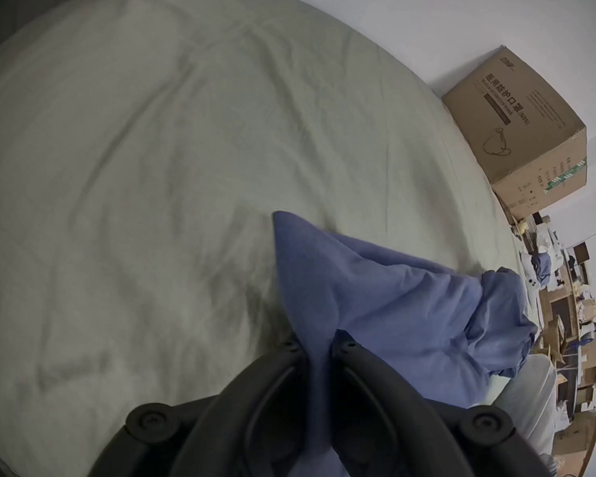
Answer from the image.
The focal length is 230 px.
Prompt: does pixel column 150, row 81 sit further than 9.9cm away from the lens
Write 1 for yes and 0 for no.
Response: 1

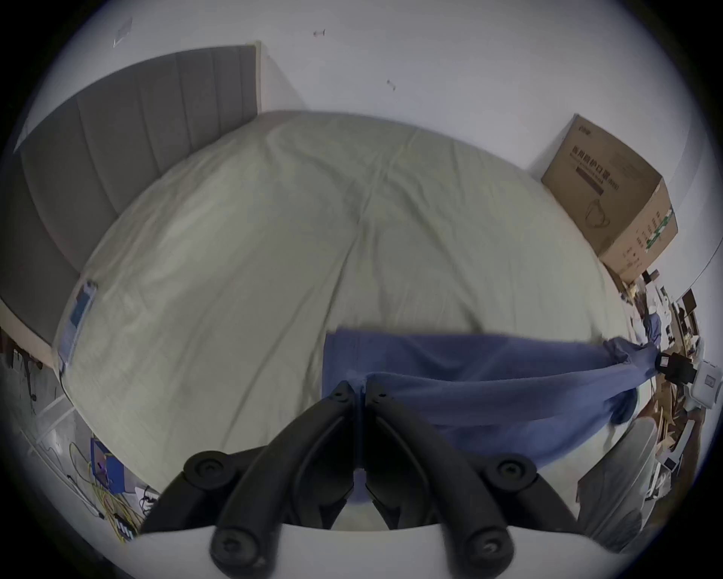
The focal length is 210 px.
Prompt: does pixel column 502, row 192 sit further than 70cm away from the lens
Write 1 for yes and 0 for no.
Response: 0

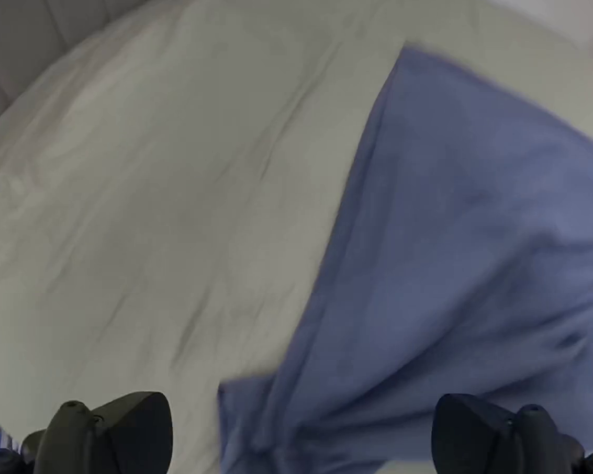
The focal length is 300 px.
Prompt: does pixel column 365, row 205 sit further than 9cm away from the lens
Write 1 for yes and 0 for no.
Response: 1

